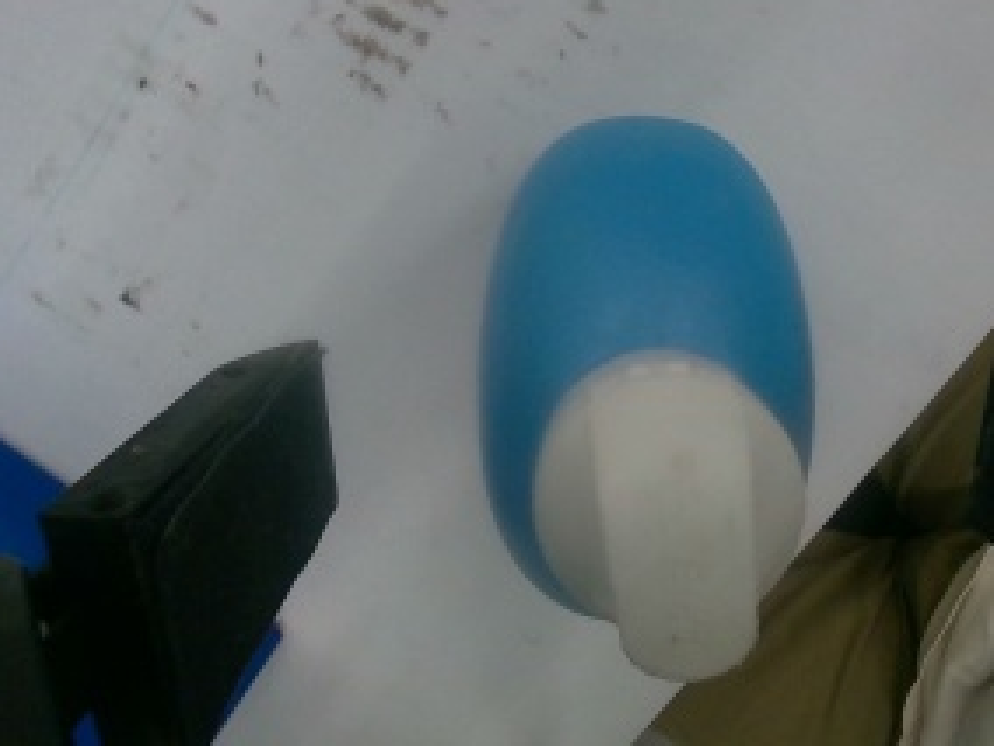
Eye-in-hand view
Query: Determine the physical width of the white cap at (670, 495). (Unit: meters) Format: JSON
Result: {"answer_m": 0.032}
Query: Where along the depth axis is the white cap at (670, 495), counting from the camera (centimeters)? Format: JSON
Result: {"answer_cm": 8.4}
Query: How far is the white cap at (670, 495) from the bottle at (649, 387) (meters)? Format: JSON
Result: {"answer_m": 0.015}
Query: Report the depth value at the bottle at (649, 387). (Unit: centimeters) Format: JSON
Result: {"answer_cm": 9.3}
